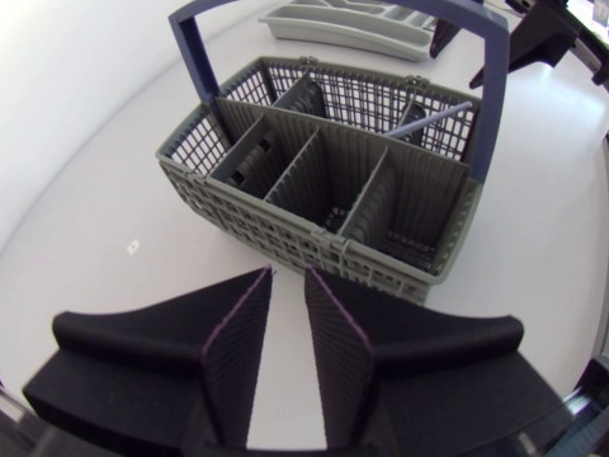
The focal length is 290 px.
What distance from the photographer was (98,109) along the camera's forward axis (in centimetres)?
47.6

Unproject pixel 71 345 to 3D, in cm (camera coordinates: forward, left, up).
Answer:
(3.6, 4.1, -2.2)

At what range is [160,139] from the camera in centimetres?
40.9

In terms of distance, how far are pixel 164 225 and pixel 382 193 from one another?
0.850 feet

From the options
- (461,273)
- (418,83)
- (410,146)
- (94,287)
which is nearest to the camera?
(410,146)

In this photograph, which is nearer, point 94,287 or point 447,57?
point 94,287

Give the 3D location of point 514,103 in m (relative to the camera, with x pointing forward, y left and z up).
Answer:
(0.314, -0.317, 0.177)

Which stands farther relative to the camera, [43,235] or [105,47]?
[105,47]

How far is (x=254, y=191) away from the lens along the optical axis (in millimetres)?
223

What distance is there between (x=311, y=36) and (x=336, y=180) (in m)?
0.40

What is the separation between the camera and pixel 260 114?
211 mm

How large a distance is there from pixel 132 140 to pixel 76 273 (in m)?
0.26

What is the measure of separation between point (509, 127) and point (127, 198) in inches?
21.27

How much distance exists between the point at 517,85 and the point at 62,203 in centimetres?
82.4

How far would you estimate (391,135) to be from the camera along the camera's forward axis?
17.9 cm

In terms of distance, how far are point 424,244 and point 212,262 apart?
0.20m

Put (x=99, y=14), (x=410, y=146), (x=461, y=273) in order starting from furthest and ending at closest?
(x=99, y=14), (x=461, y=273), (x=410, y=146)

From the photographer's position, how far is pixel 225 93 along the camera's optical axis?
0.765ft

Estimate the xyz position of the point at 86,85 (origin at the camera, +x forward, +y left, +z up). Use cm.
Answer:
(42.5, 46.1, 29.6)

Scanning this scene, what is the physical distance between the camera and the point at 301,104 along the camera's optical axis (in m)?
0.24

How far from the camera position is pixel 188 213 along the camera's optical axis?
32.0 cm

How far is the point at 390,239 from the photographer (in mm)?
250

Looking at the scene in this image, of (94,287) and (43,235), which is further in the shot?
(43,235)
